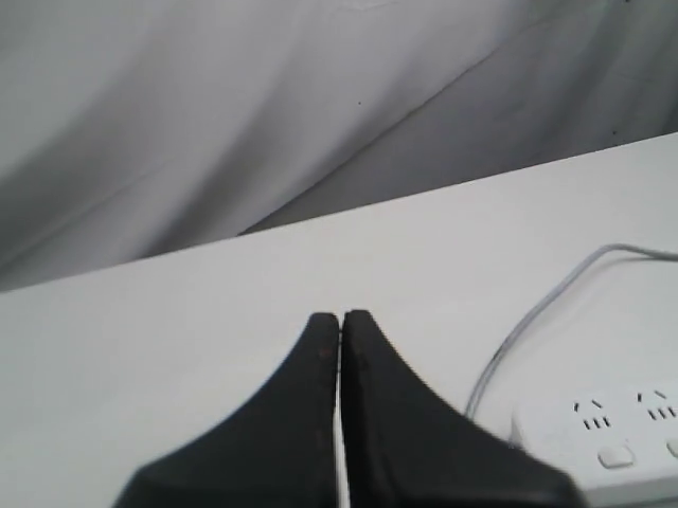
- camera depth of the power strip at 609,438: 327 mm.
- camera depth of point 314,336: 102 mm.
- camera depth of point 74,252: 904 mm.
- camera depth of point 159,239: 926 mm.
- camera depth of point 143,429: 448 mm.
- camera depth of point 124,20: 761 mm.
